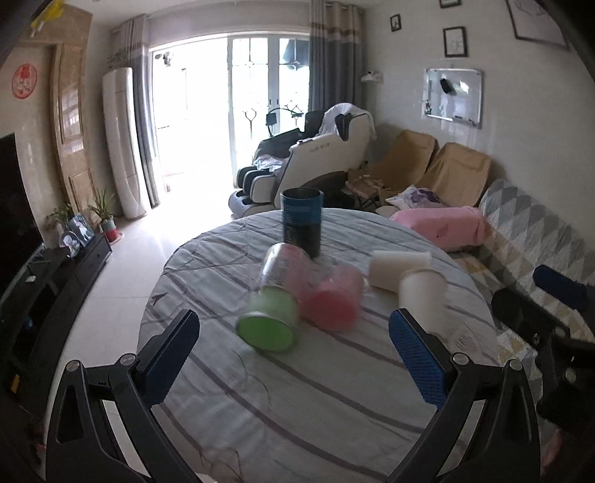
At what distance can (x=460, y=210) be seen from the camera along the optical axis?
936mm

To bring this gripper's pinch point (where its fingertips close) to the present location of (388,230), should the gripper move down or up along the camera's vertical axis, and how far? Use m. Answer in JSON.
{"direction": "up", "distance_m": 0.066}

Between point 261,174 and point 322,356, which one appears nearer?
point 322,356

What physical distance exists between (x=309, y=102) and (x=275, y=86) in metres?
0.507

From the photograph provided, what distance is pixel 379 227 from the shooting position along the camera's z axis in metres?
0.477

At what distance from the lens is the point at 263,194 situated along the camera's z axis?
1.773 meters

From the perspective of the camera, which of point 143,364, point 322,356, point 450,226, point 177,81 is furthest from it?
point 177,81

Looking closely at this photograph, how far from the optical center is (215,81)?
2.411m

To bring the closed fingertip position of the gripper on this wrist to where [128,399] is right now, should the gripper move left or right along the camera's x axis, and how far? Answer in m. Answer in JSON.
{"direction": "left", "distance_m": 0.048}

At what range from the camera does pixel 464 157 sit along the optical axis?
1128mm

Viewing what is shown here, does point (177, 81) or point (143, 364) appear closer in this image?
point (143, 364)

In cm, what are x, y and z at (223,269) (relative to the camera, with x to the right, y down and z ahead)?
(-11.1, 4.0, 35.6)

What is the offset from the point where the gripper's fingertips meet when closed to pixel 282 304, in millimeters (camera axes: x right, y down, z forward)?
(-10, 26, 96)

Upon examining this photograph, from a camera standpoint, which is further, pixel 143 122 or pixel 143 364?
pixel 143 122

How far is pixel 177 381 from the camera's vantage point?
7.55 inches

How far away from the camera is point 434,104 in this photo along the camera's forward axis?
1.284m

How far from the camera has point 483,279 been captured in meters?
0.789

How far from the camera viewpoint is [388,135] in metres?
2.045

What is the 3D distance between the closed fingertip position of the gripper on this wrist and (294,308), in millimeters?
109

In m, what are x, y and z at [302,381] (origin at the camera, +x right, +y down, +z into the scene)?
(0.010, 0.141, 0.206)

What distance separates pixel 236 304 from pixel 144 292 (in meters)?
1.281

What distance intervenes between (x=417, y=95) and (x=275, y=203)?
160.9cm

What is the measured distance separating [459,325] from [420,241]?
0.223 m

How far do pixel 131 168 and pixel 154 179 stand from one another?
0.391 meters

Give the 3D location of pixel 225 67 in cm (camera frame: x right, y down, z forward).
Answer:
(-78.3, -209.8, 201.8)

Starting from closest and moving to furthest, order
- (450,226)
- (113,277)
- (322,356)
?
1. (322,356)
2. (450,226)
3. (113,277)

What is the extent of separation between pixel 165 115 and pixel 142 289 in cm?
260.7
